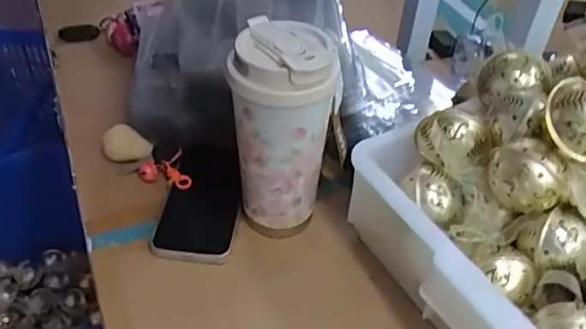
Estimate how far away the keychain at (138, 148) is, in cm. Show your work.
Edge pixels: (102, 139), (191, 179)
Actual span: about 9.9 cm
Apparent span = sqrt((191 - 102)^2 + (179 - 139)^2) = 98 px
Focal length: about 580 px
Depth = focal length * actual span / apparent span = 580 * 9.9 / 98 = 58.6 cm
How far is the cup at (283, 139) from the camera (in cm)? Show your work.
Edge pixels: (263, 14), (291, 236)
Actual span: about 19.4 cm
Apparent span = sqrt((291 - 263)^2 + (236 - 14)^2) = 224 px
Depth = focal length * actual span / apparent span = 580 * 19.4 / 224 = 50.2 cm
